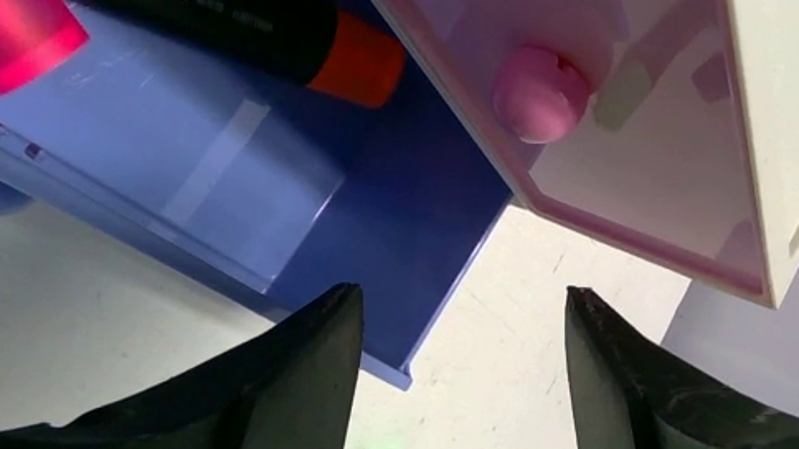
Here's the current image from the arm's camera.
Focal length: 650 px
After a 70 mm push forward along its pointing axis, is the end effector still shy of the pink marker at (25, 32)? no
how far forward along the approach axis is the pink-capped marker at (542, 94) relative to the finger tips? 14 mm
